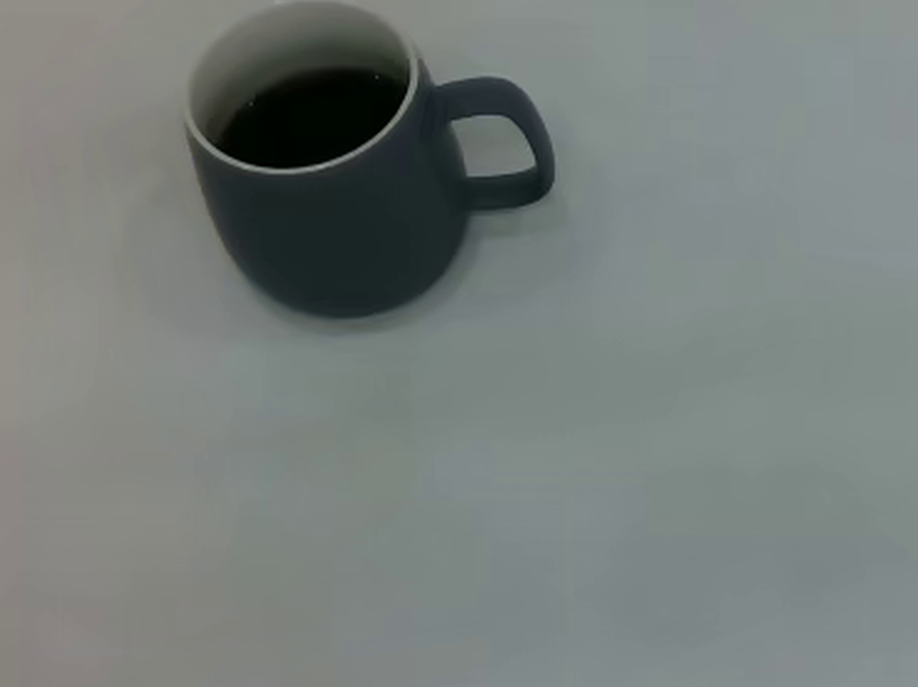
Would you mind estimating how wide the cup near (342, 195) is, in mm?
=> Roughly 97 millimetres.
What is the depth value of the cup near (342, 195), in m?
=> Looks like 0.511 metres.
